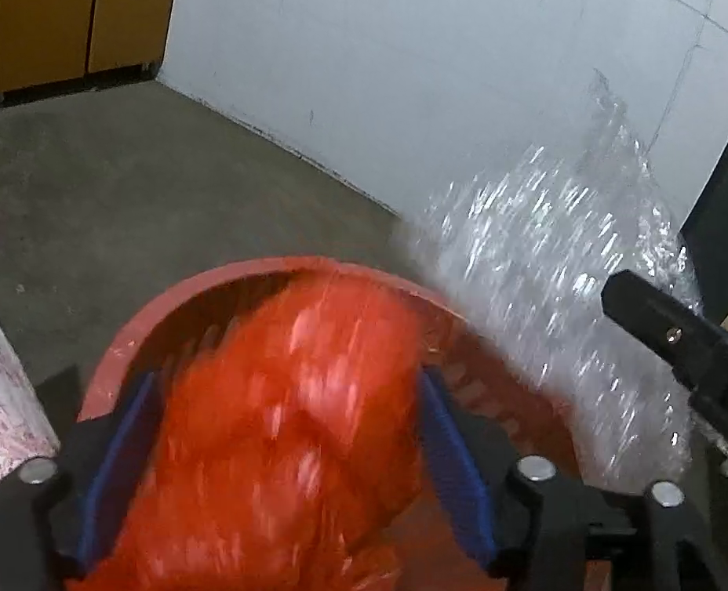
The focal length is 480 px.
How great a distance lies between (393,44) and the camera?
122.6 cm

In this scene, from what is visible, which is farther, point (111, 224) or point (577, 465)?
point (111, 224)

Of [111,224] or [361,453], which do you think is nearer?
[361,453]

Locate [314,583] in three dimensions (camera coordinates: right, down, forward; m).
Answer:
(-0.009, 0.070, 0.102)

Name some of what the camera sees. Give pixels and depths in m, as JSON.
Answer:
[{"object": "red bin", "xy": [211, 285], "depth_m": 0.256}]

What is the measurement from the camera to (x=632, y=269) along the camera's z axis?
6.33 inches

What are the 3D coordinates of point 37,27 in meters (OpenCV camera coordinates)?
(-1.032, -0.866, 1.112)

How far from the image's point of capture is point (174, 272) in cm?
95.9

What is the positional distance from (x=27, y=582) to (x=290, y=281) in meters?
0.261

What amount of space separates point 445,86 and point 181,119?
0.912 m

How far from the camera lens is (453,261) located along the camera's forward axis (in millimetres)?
173

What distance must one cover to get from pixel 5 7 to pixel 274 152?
3.416 feet

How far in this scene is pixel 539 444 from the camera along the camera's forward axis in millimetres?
282

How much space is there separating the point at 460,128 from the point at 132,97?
1197mm

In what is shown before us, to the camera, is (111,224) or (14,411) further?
(111,224)

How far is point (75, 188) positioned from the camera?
1045 mm

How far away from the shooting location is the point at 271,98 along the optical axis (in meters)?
1.506

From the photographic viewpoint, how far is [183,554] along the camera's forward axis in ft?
0.307
